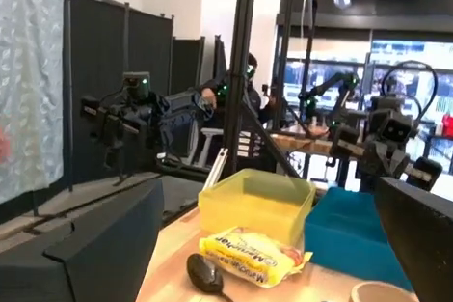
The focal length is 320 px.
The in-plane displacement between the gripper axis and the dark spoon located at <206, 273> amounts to 2.5 inches to the left and 9.8 inches down.
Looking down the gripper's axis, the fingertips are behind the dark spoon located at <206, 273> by 9.0 inches.
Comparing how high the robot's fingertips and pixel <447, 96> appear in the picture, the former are lower.
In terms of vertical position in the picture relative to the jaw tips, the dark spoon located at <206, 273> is further down.
